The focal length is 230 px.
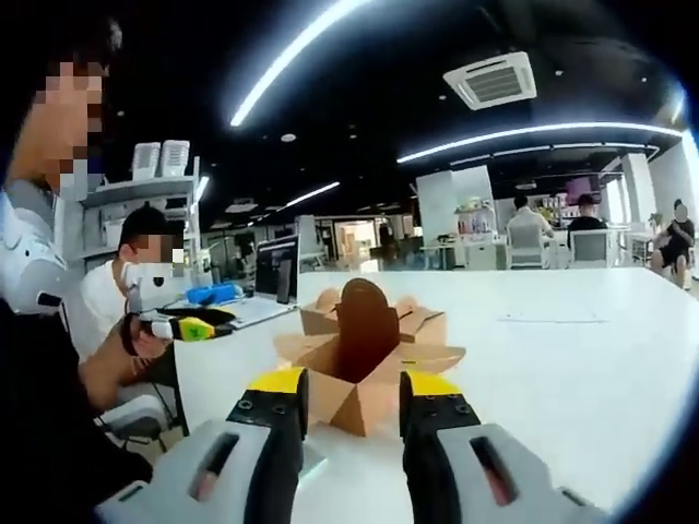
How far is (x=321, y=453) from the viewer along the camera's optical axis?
7.09 inches

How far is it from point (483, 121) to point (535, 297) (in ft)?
10.846

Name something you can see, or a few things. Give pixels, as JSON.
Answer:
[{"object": "opened paper box", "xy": [366, 377]}, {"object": "white worktop", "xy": [568, 360]}]

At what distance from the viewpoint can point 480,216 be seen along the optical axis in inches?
134.25

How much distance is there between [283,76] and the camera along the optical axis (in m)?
1.682

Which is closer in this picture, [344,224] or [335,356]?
[335,356]

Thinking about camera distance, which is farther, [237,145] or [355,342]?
[237,145]

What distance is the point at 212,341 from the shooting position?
20.30 inches

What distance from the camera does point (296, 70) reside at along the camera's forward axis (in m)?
1.618

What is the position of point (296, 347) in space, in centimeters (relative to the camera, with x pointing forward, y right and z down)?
(28.6, -7.6, 11.2)

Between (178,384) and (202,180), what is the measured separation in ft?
14.233

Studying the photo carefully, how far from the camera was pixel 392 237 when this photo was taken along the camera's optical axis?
208.56 inches

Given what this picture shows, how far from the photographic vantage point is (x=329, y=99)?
86.92 inches

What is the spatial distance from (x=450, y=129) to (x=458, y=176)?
1036 millimetres

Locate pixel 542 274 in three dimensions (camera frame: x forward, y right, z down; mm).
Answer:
(699, 761, 45)

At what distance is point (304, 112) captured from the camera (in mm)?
2424

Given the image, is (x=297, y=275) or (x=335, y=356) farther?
(x=297, y=275)

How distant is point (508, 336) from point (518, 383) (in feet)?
0.499
